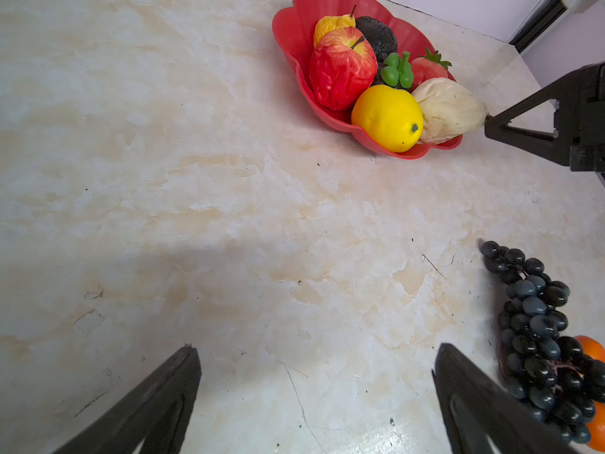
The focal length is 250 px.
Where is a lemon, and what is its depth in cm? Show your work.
Location: (387, 111)
Edge pixels: (362, 93), (419, 137)
Span in pixels = √((419 − 362)² + (137 − 93)²) = 72 px
True span ≈ 7.2 cm
Distance = focal length × true span ÷ span in pixels = 250 × 7.2 ÷ 72 = 25.0 cm
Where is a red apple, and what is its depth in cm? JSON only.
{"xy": [344, 67], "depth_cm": 25.7}
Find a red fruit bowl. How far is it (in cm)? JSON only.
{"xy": [293, 21], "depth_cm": 28.2}
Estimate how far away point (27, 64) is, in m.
0.21
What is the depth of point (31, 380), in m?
0.14
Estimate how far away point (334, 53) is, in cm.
25.5
